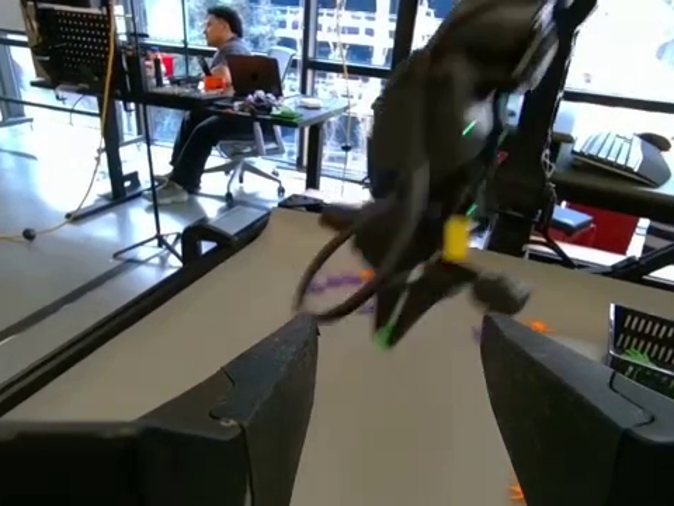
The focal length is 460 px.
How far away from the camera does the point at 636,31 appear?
2.63 meters

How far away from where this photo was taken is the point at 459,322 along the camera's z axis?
1.768 feet

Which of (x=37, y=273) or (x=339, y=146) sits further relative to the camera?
(x=339, y=146)

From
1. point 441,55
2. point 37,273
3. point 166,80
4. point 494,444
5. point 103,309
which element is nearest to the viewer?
point 441,55

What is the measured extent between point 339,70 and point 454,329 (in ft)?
10.18

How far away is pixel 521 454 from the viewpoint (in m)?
0.08

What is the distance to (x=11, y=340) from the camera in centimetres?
171.1

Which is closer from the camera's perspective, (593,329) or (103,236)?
(593,329)

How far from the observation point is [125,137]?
10.009 feet

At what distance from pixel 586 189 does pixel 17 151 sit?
4.18m

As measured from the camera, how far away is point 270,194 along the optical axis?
3222 millimetres

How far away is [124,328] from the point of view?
47.2 cm

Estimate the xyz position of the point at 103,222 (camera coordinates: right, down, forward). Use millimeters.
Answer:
(-1363, -176, 2661)

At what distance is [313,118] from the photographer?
2077 millimetres

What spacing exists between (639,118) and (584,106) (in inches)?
13.23

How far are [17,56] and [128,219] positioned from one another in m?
2.02

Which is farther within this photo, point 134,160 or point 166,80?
point 134,160

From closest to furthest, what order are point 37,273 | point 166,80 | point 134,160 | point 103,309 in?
point 103,309 < point 37,273 < point 166,80 < point 134,160

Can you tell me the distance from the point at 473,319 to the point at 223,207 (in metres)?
2.65

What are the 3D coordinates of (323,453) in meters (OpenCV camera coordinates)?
(-0.010, 0.159, 0.359)

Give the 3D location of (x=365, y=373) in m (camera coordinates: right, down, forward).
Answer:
(0.029, 0.119, 0.449)

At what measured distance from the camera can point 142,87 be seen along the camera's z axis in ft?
7.00

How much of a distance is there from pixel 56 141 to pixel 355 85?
2.50 meters
